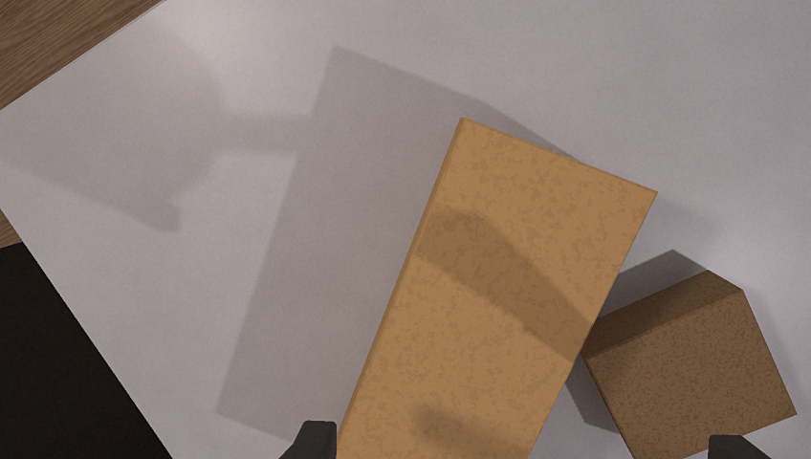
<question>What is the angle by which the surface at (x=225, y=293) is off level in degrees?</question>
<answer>0</answer>
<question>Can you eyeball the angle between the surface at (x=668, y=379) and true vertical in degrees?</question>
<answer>90</answer>
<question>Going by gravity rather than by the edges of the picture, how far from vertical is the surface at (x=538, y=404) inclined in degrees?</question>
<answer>90</answer>
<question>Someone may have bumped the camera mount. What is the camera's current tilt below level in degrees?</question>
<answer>77</answer>
